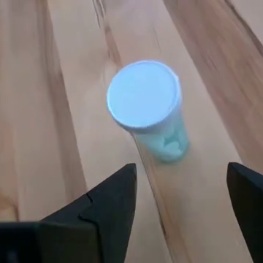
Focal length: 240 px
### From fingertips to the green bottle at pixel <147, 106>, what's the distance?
~4.0 cm

